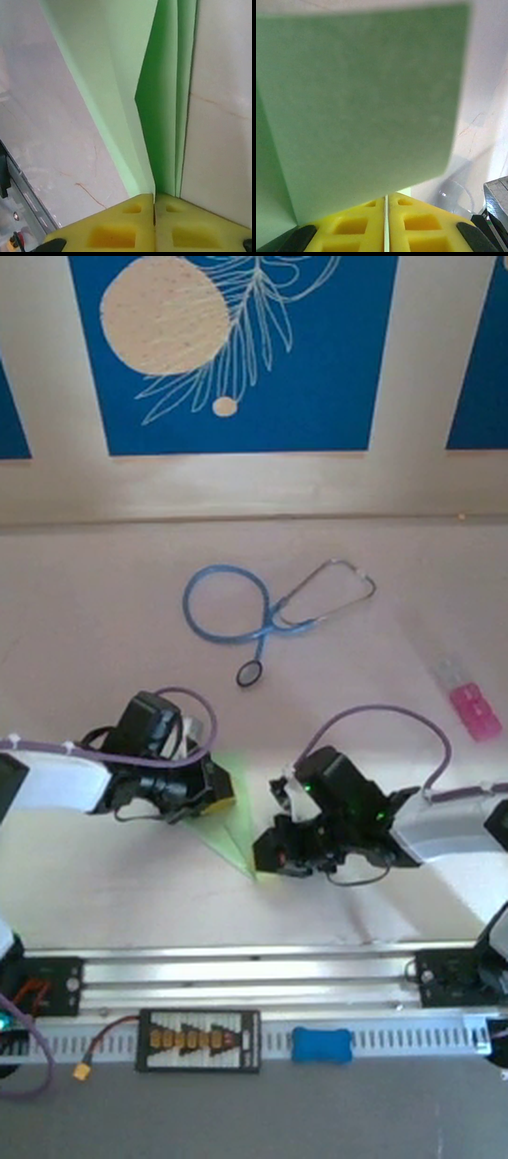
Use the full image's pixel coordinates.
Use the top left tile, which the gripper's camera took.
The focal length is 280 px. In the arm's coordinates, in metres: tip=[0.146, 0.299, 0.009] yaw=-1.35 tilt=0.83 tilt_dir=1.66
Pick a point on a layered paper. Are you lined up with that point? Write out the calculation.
Layered paper: pixel (163, 80)
Spot straight below the gripper: (159, 206)
Gap right in the image ≈ 0.002 m
Gap up in the image ≈ 0.045 m
Image right, in the arm's axes = (cos(yaw), sin(yaw)) = (cos(-1.35), sin(-1.35)) = (0.219, -0.976)
Image up, in the arm's axes = (-sin(yaw), cos(yaw)) = (0.976, 0.219)
Move = gap right × image right + gap up × image up = 0.002 × (0.219, -0.976) + 0.045 × (0.976, 0.219) = (0.044, 0.008) m
Goal = tip + move = (0.146, 0.299) + (0.044, 0.008) = (0.190, 0.307) m
Distance to move = √(0.044² + 0.008²) = 0.045 m
Lined up (within 0.02 m)? 0.045 ≥ 0.02, so no
